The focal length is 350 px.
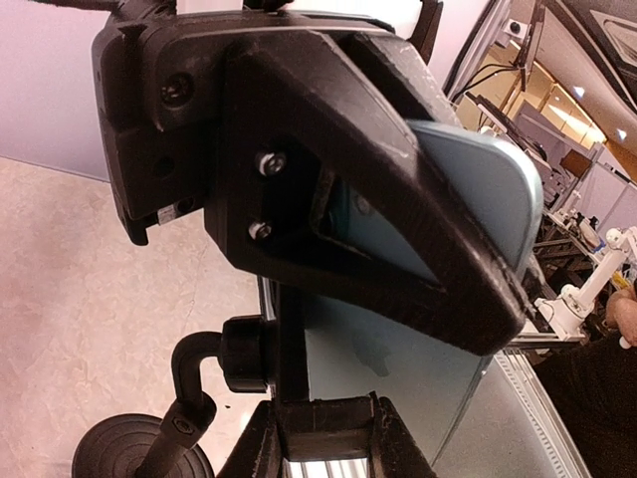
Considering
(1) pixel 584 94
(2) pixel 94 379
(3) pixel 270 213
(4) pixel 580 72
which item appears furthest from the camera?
(1) pixel 584 94

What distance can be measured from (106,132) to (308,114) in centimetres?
4.9

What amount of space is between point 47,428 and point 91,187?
432 mm

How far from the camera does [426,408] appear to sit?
9.6 centimetres

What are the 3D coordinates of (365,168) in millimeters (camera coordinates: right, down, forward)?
(8, -13, 61)

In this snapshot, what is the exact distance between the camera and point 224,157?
7.7cm

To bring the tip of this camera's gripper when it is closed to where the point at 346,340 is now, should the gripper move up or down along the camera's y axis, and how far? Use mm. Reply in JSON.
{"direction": "up", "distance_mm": 18}

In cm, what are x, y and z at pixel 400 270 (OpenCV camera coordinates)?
(1.9, 0.7, 8.1)

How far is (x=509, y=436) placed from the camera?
0.460 meters

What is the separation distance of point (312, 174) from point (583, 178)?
12.099ft

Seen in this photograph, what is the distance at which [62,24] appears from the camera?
16.80 inches

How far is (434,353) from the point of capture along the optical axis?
8.6cm

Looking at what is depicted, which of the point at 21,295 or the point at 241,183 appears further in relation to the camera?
the point at 21,295

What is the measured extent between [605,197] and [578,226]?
0.599m

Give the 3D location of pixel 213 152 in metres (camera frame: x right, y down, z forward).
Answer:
(-0.026, -0.021, 0.082)

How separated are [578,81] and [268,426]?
5361 mm

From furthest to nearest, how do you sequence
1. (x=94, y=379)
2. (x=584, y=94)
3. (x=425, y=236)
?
(x=584, y=94) → (x=94, y=379) → (x=425, y=236)

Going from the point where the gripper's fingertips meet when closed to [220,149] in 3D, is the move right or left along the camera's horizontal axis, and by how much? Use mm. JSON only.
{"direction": "left", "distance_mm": 24}

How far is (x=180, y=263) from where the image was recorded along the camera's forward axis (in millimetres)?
493

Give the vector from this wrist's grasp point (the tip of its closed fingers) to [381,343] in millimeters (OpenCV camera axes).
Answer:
(17, -20, 6)

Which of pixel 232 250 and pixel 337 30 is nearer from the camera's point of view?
pixel 337 30

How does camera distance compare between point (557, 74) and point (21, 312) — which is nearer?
point (21, 312)

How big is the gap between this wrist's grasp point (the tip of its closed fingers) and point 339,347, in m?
0.026

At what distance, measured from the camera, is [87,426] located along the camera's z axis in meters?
0.253

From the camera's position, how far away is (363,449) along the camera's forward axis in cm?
7.3

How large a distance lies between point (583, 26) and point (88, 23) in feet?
13.869

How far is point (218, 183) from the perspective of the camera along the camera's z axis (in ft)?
0.278
